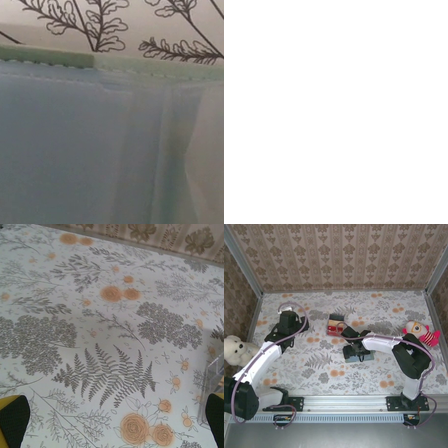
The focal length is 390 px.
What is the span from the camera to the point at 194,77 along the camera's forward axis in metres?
0.087

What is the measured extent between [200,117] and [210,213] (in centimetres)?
2.3

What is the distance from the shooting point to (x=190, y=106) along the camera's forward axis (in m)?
0.087

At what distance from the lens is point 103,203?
0.286ft

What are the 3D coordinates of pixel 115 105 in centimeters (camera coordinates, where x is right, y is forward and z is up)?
(0.1, 8.5, 0.1)

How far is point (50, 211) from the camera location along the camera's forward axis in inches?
3.38

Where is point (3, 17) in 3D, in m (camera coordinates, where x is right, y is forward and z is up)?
(-0.024, 0.082, 0.021)

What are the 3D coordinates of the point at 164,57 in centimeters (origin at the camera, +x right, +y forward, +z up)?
(1.1, 8.8, 1.2)

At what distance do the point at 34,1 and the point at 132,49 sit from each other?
24 millimetres

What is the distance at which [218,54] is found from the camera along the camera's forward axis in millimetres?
89

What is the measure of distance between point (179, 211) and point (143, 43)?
39mm

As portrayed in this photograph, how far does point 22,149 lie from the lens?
0.084 meters

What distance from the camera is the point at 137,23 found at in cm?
8.6

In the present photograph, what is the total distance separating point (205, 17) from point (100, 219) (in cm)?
5.1

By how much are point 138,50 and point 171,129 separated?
19 millimetres

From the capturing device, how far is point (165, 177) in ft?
0.289

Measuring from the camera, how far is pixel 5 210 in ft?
0.278

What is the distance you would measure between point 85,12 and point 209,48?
0.029m
